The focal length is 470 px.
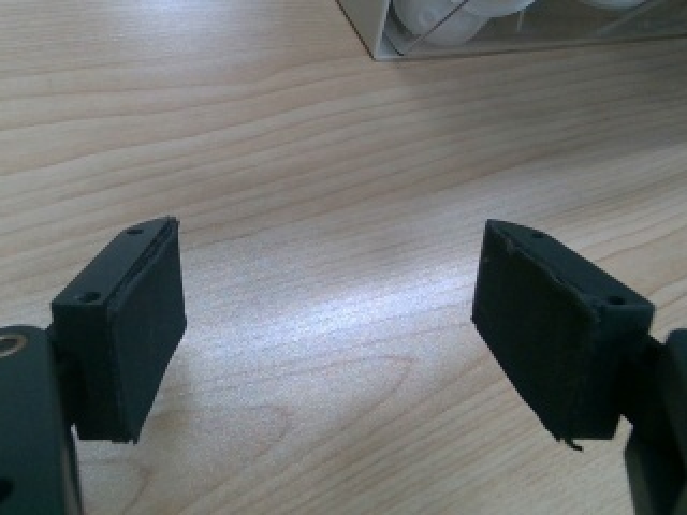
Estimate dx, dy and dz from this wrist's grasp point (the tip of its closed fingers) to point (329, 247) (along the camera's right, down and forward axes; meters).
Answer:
(0.000, 0.001, 0.044)

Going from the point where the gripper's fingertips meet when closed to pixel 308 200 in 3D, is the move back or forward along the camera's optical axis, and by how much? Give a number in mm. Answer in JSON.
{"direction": "forward", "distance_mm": 52}

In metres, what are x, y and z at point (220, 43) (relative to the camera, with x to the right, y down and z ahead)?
(-0.051, -0.088, 0.188)

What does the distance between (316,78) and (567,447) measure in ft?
0.519

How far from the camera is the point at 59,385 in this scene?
65 millimetres

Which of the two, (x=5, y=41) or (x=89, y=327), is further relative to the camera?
(x=5, y=41)

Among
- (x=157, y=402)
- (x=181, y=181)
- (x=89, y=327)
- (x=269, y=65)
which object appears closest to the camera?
(x=89, y=327)

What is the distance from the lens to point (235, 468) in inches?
4.42

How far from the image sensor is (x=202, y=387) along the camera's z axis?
0.392 feet

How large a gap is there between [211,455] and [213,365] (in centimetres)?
2.3

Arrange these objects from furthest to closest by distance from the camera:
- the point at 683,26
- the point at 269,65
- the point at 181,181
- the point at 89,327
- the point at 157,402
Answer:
the point at 683,26
the point at 269,65
the point at 181,181
the point at 157,402
the point at 89,327

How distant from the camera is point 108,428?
70mm

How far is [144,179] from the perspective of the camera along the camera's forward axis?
147mm

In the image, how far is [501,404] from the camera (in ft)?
0.459

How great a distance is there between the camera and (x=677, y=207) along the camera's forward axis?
0.208 metres

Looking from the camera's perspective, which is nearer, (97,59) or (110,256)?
(110,256)

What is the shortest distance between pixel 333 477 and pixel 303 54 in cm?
16.4

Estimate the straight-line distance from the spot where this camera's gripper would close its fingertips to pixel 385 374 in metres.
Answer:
0.050

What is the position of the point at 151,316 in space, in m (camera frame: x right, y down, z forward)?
(-0.035, 0.011, 0.081)

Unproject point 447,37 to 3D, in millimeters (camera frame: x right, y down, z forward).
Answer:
(43, -92, 200)

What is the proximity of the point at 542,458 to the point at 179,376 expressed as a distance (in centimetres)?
10.3

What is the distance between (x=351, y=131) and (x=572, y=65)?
138 millimetres

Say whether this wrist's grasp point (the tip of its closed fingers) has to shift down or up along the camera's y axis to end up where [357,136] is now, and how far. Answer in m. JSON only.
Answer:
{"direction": "up", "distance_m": 0.042}

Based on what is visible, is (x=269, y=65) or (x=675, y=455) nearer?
(x=675, y=455)

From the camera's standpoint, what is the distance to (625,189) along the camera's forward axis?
0.205m

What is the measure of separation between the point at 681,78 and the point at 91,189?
0.977 feet

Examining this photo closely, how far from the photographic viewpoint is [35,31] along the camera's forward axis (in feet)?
0.546
